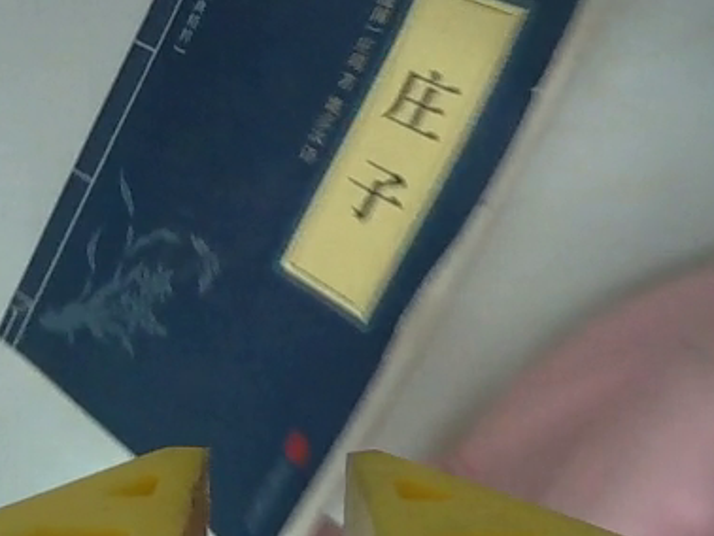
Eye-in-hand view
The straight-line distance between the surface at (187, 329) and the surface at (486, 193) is 3.9 inches.
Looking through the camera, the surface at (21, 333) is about 10.0 inches away.
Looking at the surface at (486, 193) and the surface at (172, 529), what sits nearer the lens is the surface at (172, 529).
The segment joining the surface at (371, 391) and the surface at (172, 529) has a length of 5.4 inches.
